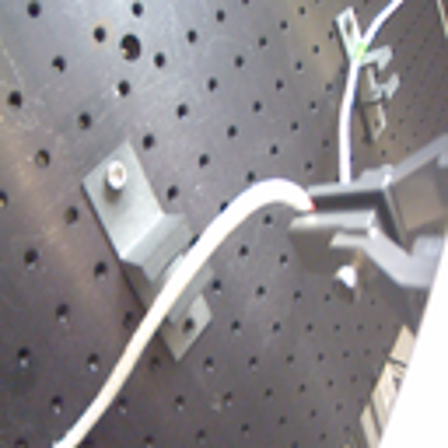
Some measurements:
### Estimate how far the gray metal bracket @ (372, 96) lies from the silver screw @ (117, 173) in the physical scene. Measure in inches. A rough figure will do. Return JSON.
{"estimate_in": 9}

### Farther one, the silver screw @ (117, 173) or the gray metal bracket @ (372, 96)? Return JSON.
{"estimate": "gray metal bracket"}

